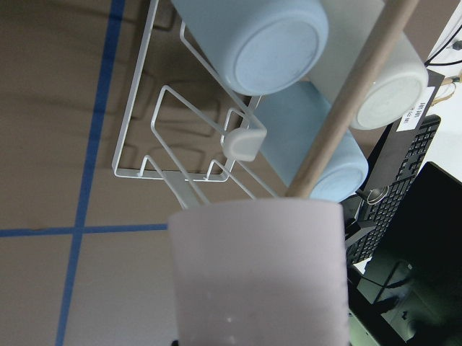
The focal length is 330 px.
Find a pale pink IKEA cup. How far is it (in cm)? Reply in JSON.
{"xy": [260, 274], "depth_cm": 8.4}
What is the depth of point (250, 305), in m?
0.085
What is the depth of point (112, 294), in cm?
44.1
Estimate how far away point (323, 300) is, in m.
0.089
